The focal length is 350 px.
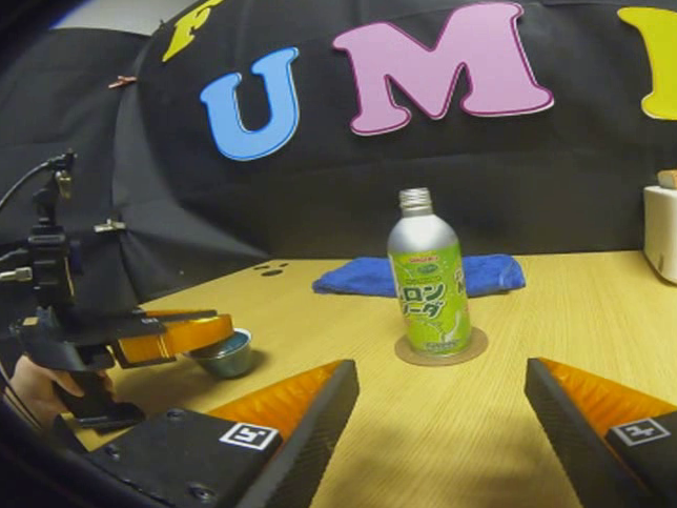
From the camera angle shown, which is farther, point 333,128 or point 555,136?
point 333,128

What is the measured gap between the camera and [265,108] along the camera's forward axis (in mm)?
676

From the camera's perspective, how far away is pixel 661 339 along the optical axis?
0.196m

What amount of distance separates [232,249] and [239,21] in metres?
0.692

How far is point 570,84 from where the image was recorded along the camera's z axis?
0.376 meters

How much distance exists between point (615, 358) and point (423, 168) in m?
0.478

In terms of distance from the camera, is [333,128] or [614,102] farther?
[333,128]

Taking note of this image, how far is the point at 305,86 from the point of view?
2.015 feet

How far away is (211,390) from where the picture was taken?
31.3 centimetres

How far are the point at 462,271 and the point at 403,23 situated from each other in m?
0.525

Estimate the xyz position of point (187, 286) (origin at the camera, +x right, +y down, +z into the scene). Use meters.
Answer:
(-0.435, 0.102, 0.875)

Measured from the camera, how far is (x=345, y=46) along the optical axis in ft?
1.757

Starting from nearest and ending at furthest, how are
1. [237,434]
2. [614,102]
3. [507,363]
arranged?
[237,434] → [507,363] → [614,102]

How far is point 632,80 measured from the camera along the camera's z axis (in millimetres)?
309

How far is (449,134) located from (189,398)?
0.582m

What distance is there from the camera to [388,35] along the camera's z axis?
0.486 meters

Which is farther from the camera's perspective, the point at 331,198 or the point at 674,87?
the point at 331,198

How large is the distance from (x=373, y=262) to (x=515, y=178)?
327mm

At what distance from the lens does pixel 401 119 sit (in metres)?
0.550

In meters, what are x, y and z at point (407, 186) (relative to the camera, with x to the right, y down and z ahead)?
(0.127, -0.144, 0.609)

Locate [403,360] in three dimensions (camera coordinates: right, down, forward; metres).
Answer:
(0.060, 0.121, 0.315)

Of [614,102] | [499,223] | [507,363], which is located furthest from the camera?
[499,223]

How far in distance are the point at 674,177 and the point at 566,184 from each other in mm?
199
